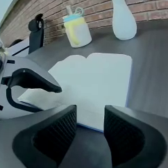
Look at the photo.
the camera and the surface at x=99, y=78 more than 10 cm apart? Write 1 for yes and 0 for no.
1
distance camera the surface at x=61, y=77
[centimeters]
30.2 cm
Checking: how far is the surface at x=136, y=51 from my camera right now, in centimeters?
29.3 cm
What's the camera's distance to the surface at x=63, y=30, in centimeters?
95.2 cm
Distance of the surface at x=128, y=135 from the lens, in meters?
0.080 m
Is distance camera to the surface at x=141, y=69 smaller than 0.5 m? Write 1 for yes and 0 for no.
1
